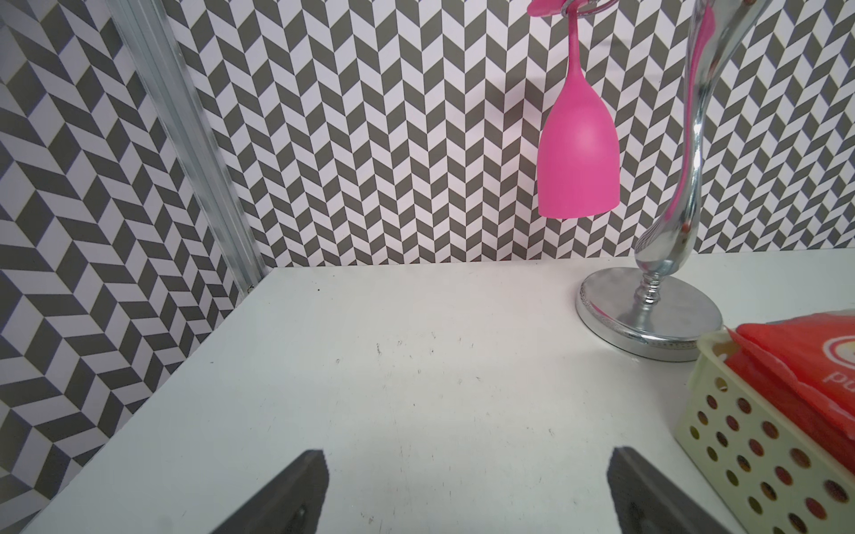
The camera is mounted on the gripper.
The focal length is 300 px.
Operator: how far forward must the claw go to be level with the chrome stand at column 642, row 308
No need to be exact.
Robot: It's 9 inches.
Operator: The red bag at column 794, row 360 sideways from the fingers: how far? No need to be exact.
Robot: Roughly 7 inches to the right for the red bag at column 794, row 360.
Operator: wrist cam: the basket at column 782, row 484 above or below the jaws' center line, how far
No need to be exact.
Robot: 3 inches down in the wrist view.
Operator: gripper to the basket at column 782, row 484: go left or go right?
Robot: My answer: right.
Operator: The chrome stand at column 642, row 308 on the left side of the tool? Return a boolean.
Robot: False
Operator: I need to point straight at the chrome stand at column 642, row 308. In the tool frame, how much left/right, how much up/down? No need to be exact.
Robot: Aligning the claw with the chrome stand at column 642, row 308 in gripper coordinates takes 8 inches to the right and 3 inches down.
